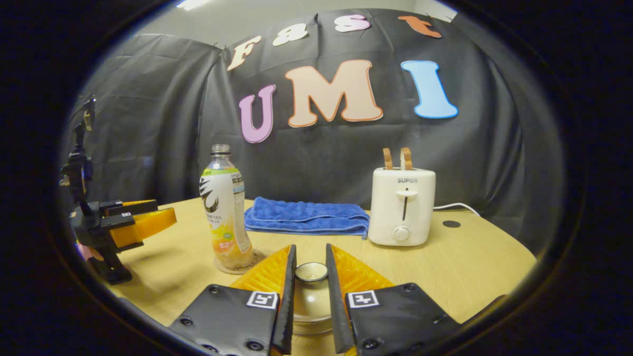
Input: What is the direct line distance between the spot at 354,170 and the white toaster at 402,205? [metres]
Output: 0.376 metres.
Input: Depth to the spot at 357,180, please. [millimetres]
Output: 671 millimetres.
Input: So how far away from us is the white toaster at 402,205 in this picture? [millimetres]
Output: 305 millimetres.
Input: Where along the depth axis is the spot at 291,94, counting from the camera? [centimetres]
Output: 70.0 centimetres.
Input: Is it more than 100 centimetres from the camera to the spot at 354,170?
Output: No.
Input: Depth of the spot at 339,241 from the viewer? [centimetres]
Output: 36.8 centimetres.
